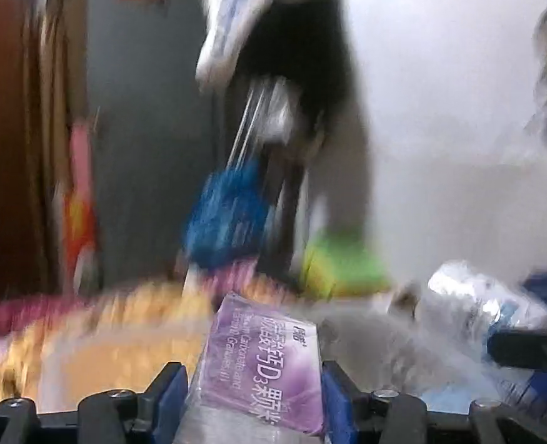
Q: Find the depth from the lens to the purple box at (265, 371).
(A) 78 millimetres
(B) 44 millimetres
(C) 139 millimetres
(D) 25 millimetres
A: (C)
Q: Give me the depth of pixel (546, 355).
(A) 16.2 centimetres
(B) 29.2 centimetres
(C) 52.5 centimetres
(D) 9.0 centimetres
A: (A)
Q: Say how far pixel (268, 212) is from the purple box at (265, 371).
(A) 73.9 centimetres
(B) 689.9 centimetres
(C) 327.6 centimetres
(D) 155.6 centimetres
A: (D)
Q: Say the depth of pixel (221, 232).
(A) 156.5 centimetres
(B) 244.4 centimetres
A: (A)
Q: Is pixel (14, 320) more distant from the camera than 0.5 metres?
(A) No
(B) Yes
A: (B)
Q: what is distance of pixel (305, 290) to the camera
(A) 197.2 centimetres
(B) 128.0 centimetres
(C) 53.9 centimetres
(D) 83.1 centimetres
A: (B)
